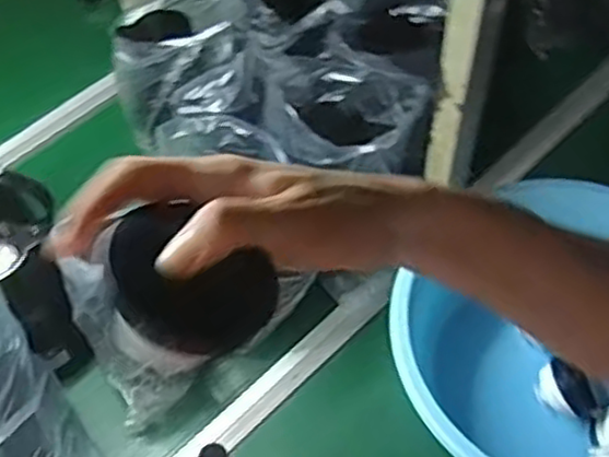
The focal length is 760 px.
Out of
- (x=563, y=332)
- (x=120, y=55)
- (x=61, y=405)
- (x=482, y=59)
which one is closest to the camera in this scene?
(x=563, y=332)

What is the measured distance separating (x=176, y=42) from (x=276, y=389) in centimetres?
41.5

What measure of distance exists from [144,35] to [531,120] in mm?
582

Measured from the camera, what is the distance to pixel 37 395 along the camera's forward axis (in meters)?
0.70

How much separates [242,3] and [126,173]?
63.8 cm

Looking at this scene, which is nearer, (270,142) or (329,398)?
(270,142)

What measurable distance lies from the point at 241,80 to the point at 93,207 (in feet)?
1.68

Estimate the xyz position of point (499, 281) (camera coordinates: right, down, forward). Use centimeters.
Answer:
(9.9, 2.7, 39.7)

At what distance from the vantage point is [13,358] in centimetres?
68.6

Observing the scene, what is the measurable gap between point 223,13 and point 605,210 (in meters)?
0.49

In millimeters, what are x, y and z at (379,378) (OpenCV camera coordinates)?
(90, 182, 926)

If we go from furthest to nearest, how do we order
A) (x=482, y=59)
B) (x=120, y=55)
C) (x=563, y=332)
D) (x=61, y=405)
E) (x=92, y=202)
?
1. (x=120, y=55)
2. (x=61, y=405)
3. (x=482, y=59)
4. (x=563, y=332)
5. (x=92, y=202)

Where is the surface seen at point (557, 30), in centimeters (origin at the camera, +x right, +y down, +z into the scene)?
(35.8, -28.2, 111.1)

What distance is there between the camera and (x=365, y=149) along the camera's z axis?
2.447 ft

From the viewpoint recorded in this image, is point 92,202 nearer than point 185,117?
Yes

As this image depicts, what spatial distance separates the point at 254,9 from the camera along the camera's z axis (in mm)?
925

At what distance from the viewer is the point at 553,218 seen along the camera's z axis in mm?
822

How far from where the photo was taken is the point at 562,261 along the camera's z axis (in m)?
0.40

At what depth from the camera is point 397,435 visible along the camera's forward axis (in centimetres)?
91.9

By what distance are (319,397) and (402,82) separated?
15.70 inches

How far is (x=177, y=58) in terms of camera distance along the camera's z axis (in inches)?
35.51

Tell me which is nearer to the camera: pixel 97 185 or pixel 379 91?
pixel 97 185

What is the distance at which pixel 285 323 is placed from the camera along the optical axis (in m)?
0.92
